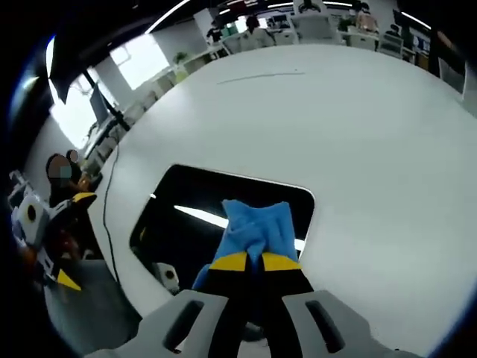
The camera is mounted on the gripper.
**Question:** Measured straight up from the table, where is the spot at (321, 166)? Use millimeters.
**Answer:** 0 millimetres

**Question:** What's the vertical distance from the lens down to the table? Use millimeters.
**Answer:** 147 millimetres

